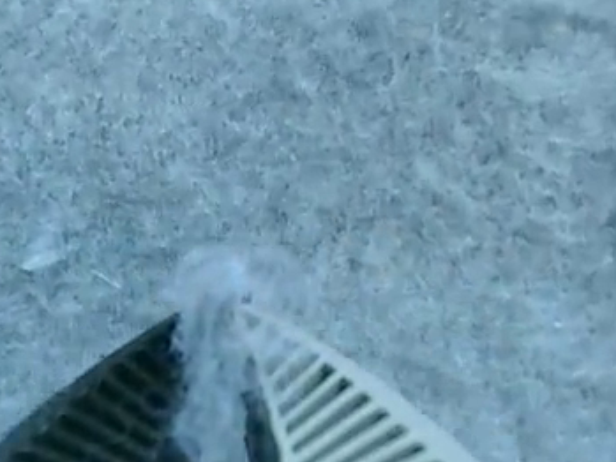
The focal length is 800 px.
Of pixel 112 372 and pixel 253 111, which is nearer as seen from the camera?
pixel 112 372

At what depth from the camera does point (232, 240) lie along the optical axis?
0.476 feet

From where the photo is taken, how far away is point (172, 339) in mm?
118

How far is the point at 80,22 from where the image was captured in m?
0.155

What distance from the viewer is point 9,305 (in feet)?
0.480

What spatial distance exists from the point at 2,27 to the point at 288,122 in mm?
62

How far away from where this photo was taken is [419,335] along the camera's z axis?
0.458 ft

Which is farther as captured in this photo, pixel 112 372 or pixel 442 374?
pixel 442 374

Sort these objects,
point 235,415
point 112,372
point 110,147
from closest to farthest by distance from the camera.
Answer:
1. point 112,372
2. point 235,415
3. point 110,147

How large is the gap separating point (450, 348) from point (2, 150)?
0.091 meters

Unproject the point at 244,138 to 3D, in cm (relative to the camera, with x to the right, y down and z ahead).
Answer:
(-1.2, -1.7, 14.8)

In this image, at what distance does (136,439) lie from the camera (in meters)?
0.099

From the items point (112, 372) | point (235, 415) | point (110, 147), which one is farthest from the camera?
point (110, 147)

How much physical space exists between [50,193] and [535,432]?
0.316ft

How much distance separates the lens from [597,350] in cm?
13.7

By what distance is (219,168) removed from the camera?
0.147 metres

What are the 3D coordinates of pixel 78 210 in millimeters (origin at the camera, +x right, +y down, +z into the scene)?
(-43, -4, 148)

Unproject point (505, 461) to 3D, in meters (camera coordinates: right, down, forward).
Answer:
(0.032, 0.038, 0.135)

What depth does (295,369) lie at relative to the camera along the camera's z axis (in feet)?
0.369

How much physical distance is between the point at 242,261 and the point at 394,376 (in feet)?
0.109

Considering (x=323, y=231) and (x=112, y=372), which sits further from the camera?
(x=323, y=231)

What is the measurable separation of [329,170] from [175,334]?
0.145 ft

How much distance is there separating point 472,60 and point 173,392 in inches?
3.19
